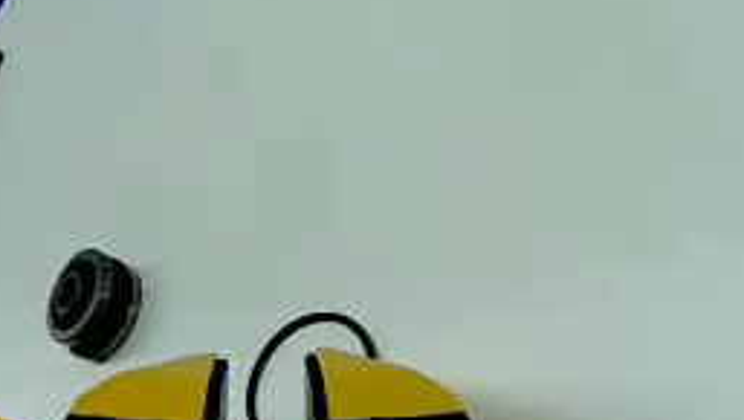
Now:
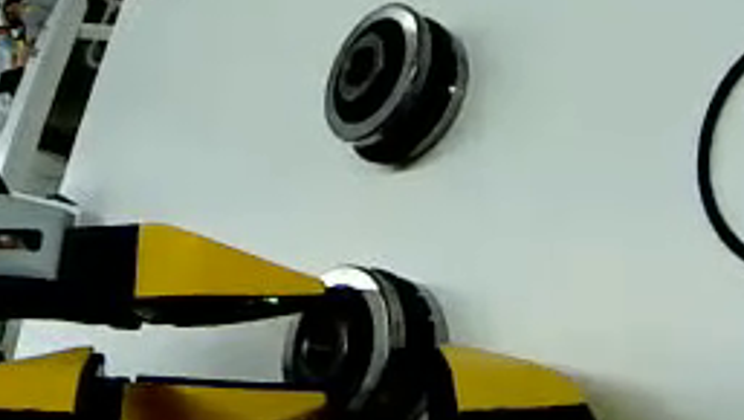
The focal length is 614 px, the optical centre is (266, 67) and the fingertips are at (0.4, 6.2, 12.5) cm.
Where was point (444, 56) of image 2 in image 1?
[123, 288]
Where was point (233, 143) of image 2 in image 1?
out of view
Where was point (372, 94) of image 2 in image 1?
[72, 312]
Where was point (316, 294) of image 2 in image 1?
out of view
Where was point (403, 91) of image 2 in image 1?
[90, 313]
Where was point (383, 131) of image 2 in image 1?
[78, 339]
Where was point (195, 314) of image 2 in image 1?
out of view
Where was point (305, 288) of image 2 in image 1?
out of view
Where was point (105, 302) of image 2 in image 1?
out of view
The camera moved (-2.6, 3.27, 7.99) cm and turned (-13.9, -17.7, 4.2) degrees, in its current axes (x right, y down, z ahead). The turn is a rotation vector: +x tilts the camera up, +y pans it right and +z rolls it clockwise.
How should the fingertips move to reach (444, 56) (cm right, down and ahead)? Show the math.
In image 1: (123, 288)
Lens distortion: too large to triangulate
Estimated depth ≈ 15.6 cm
Right of the camera ≈ 4.7 cm
Down from the camera ≈ -0.3 cm
From the fingertips = (right, down, depth) − fingertips = (4.7, -0.3, 15.6) − (0.4, 6.2, 12.5) = (4.3, -6.5, 3.1) cm
Between the fingers? no
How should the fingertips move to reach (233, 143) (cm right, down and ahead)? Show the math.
In image 1: out of view, so can't triangulate
Estimated depth ≈ 27.8 cm
Right of the camera = (x − centre x) × depth / focal length = (233 − 266) × 27.8 / 614 = -1.5 cm
Down from the camera = (y − centre y) × depth / focal length = (143 − 67) × 27.8 / 614 = 3.4 cm
From the fingertips = (right, down, depth) − fingertips = (-1.5, 3.4, 27.8) − (0.4, 6.2, 12.5) = (-1.9, -2.8, 15.3) cm
Between the fingers? no
